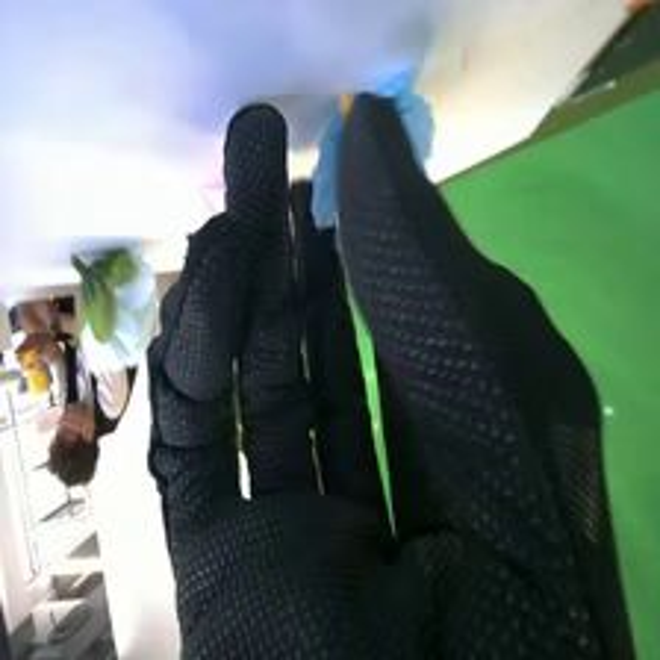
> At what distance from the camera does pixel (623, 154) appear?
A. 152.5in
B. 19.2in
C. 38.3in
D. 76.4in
C
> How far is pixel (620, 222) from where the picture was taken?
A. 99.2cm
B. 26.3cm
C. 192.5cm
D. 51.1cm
A
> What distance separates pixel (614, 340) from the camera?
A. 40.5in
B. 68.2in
A
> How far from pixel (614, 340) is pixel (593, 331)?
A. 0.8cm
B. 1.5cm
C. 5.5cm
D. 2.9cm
C
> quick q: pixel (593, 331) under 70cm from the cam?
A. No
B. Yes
A
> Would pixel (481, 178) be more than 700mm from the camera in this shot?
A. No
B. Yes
B
